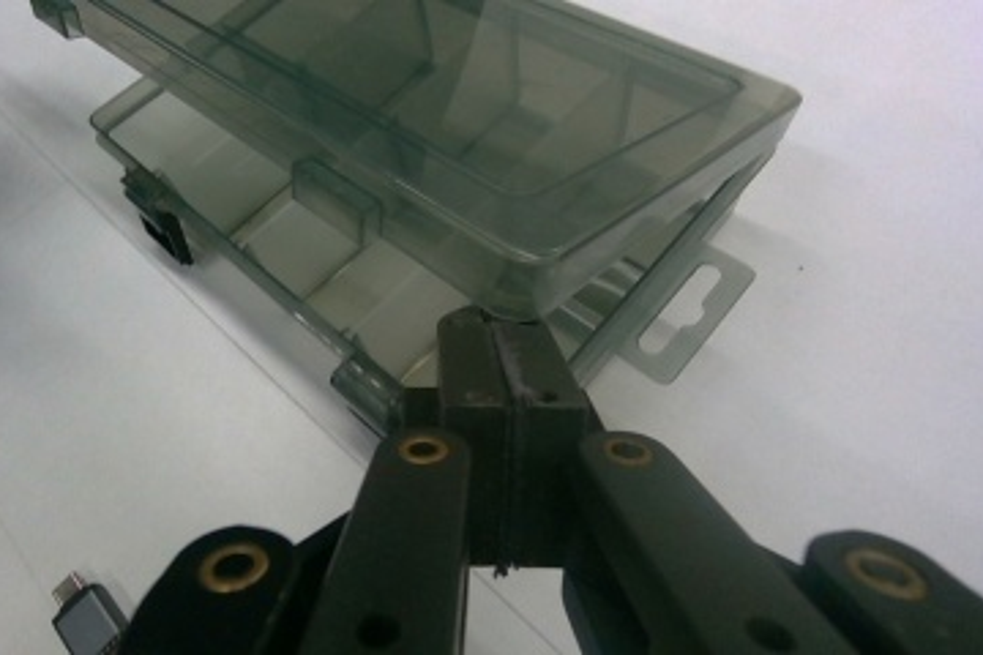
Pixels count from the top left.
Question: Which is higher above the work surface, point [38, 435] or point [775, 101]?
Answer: Point [775, 101] is higher.

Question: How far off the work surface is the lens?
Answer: The camera is at 0.175m.

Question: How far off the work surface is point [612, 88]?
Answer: It's 0.039m up.

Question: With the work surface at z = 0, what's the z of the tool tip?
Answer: The tips are 0.073m up.

